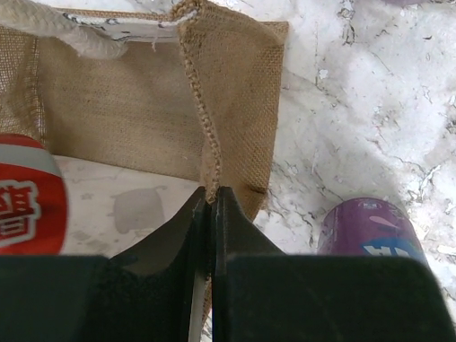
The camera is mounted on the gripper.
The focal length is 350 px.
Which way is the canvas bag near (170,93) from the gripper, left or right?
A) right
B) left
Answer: B
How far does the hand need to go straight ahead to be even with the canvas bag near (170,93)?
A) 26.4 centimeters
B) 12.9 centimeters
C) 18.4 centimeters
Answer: B
